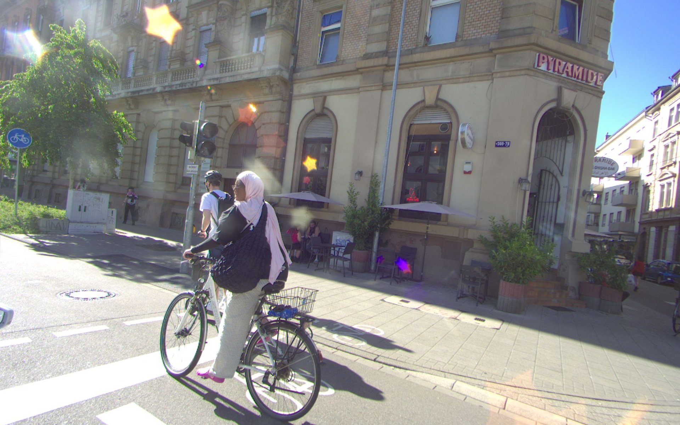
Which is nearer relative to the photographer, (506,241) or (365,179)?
(506,241)

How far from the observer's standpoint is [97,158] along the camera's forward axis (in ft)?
40.6

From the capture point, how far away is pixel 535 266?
762 centimetres

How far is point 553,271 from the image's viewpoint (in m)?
9.80

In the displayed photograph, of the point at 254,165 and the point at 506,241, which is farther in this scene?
the point at 254,165

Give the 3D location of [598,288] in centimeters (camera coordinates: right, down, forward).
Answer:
(664, 164, 903)

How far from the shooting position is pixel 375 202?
35.1ft

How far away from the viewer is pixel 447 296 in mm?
8247

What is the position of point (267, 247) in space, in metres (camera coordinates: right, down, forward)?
(-0.54, 0.18, 2.57)

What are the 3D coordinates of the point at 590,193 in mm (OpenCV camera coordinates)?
(6715, -743, 9413)

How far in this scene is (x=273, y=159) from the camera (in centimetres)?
1313

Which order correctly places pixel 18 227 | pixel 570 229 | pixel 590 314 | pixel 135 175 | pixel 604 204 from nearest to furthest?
pixel 590 314 → pixel 570 229 → pixel 18 227 → pixel 135 175 → pixel 604 204

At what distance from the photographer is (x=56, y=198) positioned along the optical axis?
23.6 m

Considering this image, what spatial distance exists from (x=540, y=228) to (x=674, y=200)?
2749cm

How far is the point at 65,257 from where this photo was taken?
26.9ft

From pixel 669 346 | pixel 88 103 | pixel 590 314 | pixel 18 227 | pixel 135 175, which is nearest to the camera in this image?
pixel 669 346

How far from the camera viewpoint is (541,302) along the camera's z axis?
340 inches

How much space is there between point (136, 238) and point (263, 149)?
553 centimetres

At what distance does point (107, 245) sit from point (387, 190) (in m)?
8.41

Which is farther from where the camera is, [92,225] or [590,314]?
[92,225]

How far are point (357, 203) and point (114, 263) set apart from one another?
22.0 feet

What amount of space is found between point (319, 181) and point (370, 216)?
5.21 m

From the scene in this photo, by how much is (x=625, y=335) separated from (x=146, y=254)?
447 inches
